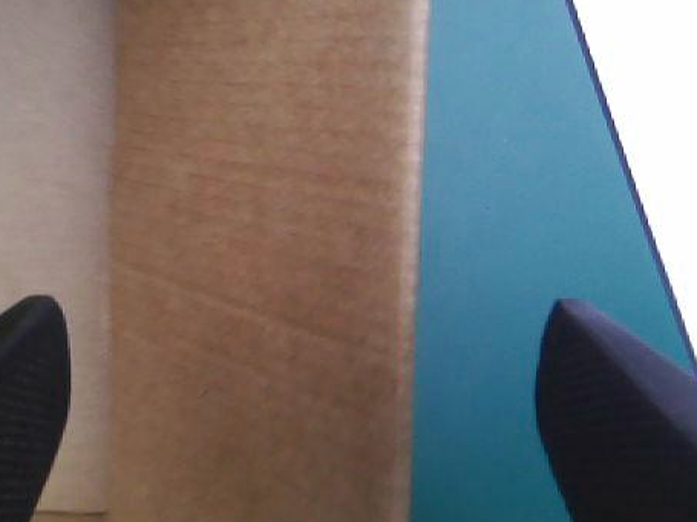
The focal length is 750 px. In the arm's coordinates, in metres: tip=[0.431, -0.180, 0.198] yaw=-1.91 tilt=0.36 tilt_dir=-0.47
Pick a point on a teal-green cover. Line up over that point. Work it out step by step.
Teal-green cover: at (532, 219)
Spot straight below the gripper: (291, 308)
Error right in the image ≈ 0.080 m
Error up in the image ≈ 0.012 m
Image right, in the arm's axes = (cos(yaw), sin(yaw)) = (cos(-1.91), sin(-1.91)) = (-0.333, -0.943)
Image up, in the arm's axes = (-sin(yaw), cos(yaw)) = (0.943, -0.333)
Move = error right × image right + error up × image up = 0.080 × (-0.333, -0.943) + 0.012 × (0.943, -0.333) = (-0.015, -0.079) m
Goal = tip + move = (0.431, -0.180) + (-0.015, -0.079) = (0.416, -0.259) m
Length of the move = √((-0.015)² + (-0.079)²) = 0.080 m
Already lined up (within 0.02 m)? 0.080 ≥ 0.02, so no
